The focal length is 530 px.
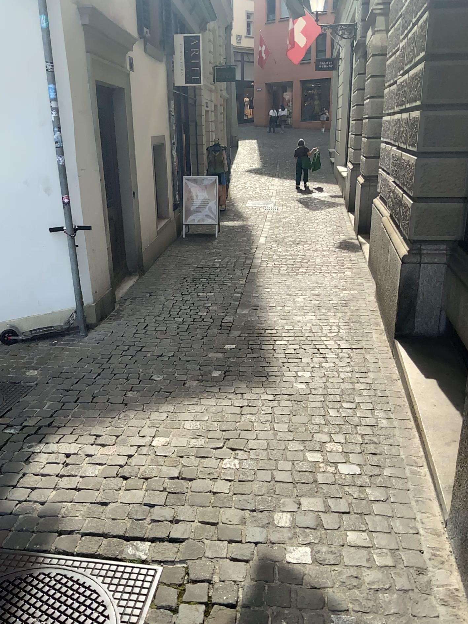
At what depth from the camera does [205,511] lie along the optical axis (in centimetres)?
238

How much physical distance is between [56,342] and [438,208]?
3.27 m

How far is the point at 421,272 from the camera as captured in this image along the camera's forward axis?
160 inches

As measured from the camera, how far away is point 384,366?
13.0ft

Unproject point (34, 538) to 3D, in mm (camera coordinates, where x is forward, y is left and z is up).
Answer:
(2204, 830, -940)

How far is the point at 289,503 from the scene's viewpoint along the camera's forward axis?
2428 mm

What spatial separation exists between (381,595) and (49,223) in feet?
12.3

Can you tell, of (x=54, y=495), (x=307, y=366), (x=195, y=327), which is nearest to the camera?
(x=54, y=495)

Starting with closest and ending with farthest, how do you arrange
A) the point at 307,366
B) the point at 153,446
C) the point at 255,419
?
the point at 153,446 < the point at 255,419 < the point at 307,366

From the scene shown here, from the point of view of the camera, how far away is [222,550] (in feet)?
7.00

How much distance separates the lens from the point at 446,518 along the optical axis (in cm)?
230

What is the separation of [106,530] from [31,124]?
3.28 metres

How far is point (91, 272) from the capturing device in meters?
4.90

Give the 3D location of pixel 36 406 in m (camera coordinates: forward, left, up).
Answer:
(3.42, 1.28, -0.61)

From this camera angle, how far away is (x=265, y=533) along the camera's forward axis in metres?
2.23

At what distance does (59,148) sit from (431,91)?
2941 millimetres

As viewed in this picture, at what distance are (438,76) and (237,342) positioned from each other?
251cm

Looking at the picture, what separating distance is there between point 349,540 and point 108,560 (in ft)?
3.19

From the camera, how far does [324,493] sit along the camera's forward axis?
8.21ft

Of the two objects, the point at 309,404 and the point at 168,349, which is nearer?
the point at 309,404

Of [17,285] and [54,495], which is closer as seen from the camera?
[54,495]

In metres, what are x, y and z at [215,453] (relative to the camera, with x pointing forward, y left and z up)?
(2.84, 0.10, -0.76)

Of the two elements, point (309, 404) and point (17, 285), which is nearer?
point (309, 404)
